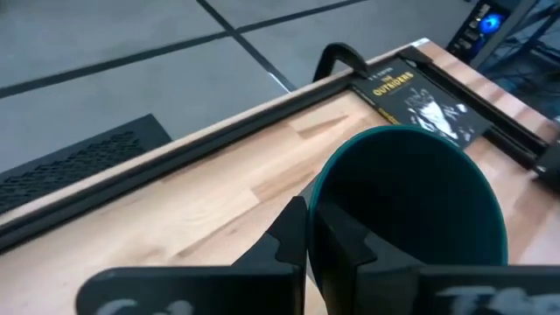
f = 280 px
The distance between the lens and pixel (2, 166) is 117.2 cm.
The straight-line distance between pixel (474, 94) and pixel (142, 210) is 60.6 cm.
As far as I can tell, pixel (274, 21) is 222.4 cm from the camera.
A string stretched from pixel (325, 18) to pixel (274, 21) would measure 47.3 cm.
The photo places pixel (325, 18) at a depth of 238.7 cm.
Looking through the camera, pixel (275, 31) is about 214.4 cm away.
